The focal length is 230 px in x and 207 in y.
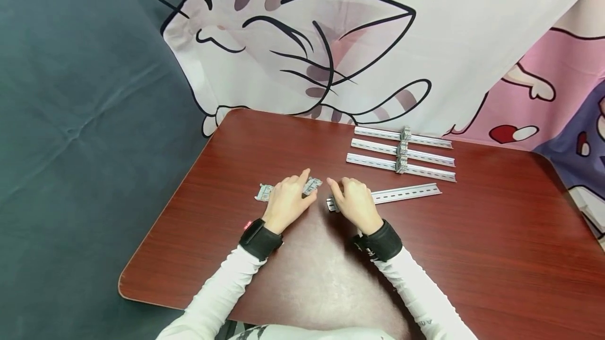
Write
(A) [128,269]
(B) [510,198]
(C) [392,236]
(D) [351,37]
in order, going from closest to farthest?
(C) [392,236]
(A) [128,269]
(D) [351,37]
(B) [510,198]

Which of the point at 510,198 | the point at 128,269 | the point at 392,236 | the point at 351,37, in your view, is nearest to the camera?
the point at 392,236

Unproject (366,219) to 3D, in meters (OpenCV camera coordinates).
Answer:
(0.100, 0.095, 0.398)

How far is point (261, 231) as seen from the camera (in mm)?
381

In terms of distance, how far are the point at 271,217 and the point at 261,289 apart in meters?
0.168

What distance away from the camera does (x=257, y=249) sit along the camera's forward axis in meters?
0.379

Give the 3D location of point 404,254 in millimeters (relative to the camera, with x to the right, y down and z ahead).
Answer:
(161, 159, 385)

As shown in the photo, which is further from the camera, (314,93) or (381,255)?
(314,93)

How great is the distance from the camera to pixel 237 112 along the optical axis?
746 millimetres

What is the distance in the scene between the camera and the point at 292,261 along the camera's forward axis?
1.527ft

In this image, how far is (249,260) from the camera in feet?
1.235

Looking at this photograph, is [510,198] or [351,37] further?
[510,198]

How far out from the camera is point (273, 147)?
0.659 metres

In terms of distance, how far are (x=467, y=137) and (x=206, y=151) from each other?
0.778 m

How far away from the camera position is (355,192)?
1.396 feet

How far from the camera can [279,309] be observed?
0.413 m

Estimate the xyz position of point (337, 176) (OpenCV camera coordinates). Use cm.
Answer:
(7.5, 1.8, 60.9)

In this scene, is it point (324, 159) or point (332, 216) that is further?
point (324, 159)

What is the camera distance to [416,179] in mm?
611

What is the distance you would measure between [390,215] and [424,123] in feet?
1.136

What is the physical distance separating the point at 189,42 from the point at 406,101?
55.2cm

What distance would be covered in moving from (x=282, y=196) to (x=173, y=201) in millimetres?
286

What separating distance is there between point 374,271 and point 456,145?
50.3 cm
